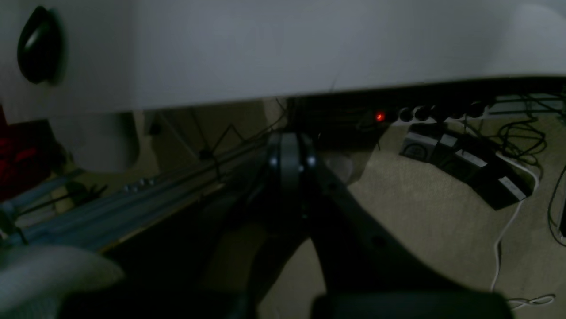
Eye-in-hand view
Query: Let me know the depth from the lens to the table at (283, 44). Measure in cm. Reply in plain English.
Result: The z-distance from the camera to the table at (283, 44) is 15.4 cm.
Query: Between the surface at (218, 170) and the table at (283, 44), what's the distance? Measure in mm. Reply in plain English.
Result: The distance of the surface at (218, 170) from the table at (283, 44) is about 434 mm.
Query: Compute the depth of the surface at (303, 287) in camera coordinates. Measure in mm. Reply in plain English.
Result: Measured from the camera, the surface at (303, 287) is 1252 mm away.
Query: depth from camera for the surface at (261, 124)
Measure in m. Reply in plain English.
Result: The distance from the camera to the surface at (261, 124) is 0.988 m.
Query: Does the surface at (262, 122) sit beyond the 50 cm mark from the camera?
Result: Yes.
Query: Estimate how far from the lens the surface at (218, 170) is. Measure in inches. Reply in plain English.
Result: Looking through the camera, the surface at (218, 170) is about 21.6 in away.
